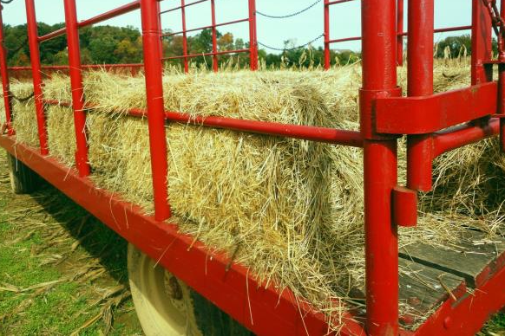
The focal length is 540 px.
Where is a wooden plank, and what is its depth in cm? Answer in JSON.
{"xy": [423, 290], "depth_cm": 115.1}
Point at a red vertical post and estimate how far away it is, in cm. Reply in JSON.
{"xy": [482, 11], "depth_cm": 106.9}
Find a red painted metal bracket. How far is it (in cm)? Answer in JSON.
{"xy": [435, 110], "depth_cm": 91.3}
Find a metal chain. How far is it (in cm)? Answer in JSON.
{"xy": [490, 2], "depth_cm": 105.2}
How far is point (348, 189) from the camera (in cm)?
143.5
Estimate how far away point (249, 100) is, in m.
1.39
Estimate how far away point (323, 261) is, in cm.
125.4
